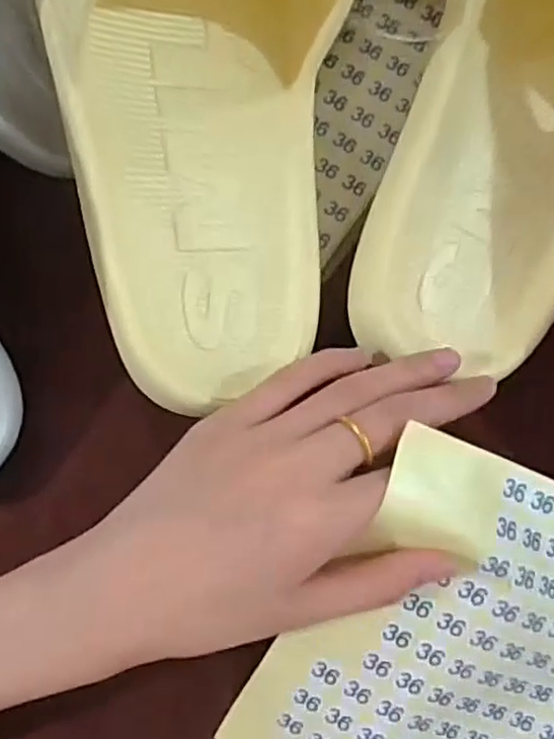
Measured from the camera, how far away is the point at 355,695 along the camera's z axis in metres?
0.239

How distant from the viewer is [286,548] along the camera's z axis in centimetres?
20.0

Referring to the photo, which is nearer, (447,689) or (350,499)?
(350,499)

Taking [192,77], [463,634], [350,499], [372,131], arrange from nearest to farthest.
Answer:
1. [350,499]
2. [463,634]
3. [192,77]
4. [372,131]

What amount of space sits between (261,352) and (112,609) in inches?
4.17

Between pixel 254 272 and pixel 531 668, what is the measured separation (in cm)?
18.3

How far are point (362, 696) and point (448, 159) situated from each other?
20.4cm

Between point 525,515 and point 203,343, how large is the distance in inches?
5.18

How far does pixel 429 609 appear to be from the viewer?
23.1 cm

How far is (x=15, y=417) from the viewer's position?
266 mm

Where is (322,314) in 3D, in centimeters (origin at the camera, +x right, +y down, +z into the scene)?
(1.9, -2.0, 26.8)

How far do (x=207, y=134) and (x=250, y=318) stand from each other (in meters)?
0.067

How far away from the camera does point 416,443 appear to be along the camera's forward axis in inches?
8.44

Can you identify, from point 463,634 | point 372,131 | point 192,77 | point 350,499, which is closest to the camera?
point 350,499

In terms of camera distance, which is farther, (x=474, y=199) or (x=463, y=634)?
(x=474, y=199)

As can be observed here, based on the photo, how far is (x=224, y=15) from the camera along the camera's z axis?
0.263m

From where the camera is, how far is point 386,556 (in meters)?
0.215

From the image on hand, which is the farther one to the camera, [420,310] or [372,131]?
[372,131]

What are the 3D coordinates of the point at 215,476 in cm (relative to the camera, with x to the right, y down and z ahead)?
(-1.9, 3.5, 21.5)

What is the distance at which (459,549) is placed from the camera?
0.222m

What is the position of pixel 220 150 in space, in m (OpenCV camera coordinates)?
(-0.020, -0.078, 0.258)

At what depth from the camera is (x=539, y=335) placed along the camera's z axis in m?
0.261

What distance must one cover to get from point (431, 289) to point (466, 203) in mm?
36
